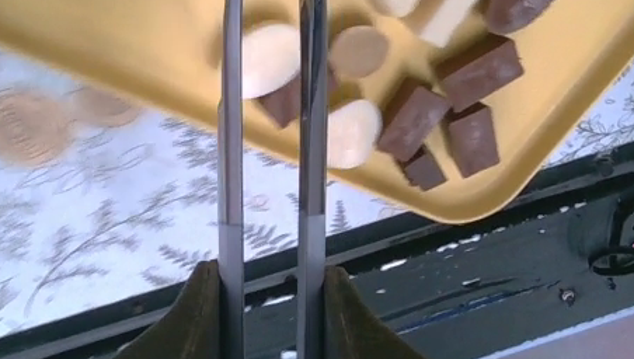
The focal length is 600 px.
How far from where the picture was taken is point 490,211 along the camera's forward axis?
0.332 meters

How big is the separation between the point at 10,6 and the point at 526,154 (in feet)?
0.835

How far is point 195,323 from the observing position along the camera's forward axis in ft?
0.328

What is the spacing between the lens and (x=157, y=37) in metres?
0.245

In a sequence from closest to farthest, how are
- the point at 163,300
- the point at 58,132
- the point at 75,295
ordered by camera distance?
the point at 58,132
the point at 75,295
the point at 163,300

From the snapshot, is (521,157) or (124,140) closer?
(124,140)

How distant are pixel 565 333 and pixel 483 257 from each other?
4.76 inches

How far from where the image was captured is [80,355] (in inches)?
13.35

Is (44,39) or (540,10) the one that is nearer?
(44,39)

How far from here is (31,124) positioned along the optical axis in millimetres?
254

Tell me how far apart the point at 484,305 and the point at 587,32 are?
185mm

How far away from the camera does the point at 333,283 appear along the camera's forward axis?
12.5 centimetres

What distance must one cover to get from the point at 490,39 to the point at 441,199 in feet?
0.296

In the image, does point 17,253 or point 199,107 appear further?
point 17,253

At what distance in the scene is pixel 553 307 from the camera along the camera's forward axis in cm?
41.9

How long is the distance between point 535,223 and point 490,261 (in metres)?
0.036

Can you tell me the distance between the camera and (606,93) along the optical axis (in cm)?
30.7

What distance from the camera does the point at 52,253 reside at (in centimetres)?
29.5

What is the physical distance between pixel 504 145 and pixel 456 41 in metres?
0.072

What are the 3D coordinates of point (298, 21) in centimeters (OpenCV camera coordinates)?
(-0.8, -6.6, 25.6)

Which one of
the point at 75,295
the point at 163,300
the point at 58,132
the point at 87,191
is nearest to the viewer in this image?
the point at 58,132

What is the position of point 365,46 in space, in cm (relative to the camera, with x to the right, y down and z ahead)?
(2.0, -5.5, 25.5)

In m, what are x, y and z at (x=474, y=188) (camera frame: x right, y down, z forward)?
(0.086, 0.005, 0.334)
